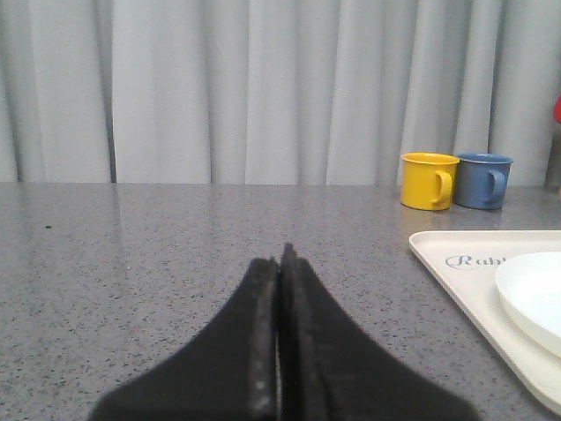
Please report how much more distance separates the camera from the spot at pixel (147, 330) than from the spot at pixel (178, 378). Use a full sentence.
The range offset of the spot at pixel (147, 330) beyond the spot at pixel (178, 378) is 247mm.
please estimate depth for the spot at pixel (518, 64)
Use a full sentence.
In this image, the depth of the spot at pixel (518, 64) is roughly 685mm.
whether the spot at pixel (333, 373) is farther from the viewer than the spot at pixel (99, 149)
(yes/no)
No.
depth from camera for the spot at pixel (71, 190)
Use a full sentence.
The spot at pixel (71, 190) has a depth from the camera of 672mm.
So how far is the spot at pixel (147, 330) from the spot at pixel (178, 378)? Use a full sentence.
The actual distance between the spot at pixel (147, 330) and the spot at pixel (178, 378) is close to 266mm.
